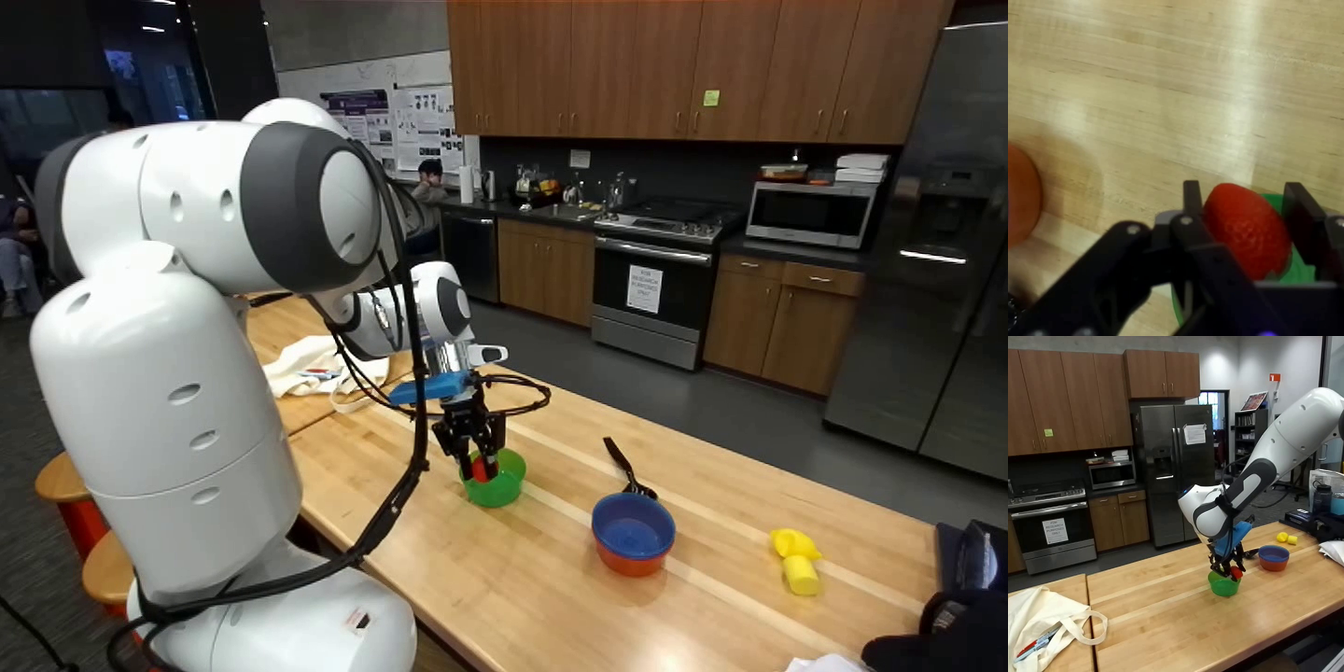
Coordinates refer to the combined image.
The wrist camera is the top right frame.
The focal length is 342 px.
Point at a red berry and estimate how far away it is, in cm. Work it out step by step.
Location: (1248, 231)
Endpoints: (1213, 189), (1284, 268)
Size in pixels = √((1284 − 1213)² + (268 − 189)²) = 106 px
Physical size ≈ 4.9 cm
Distance from the camera = focal length × physical size ÷ size in pixels = 342 × 4.9 ÷ 106 = 15.8 cm
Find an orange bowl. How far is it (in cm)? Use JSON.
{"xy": [1024, 191], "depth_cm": 28.1}
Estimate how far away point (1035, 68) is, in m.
0.307
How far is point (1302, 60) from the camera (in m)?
0.227
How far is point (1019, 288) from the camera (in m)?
0.327
